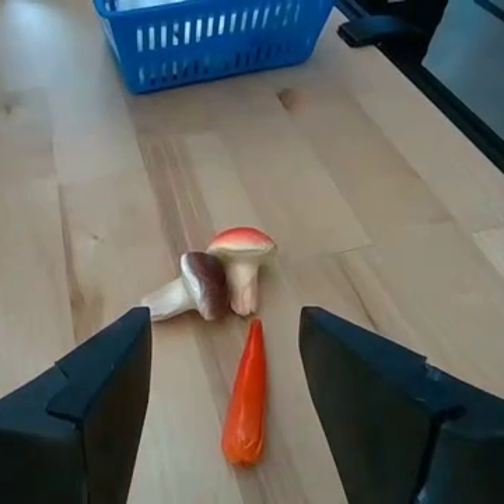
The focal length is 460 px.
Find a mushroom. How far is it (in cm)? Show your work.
Pixel: (196, 291)
Edges: (184, 254), (184, 311)
Span in the image = 311 - 254 = 57 px
Actual span ≈ 2.3 cm
Distance from the camera = focal length × actual span / span in the image = 460 × 2.3 / 57 = 18.6 cm
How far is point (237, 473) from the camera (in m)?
0.151
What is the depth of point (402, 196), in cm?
23.0
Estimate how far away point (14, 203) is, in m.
0.231
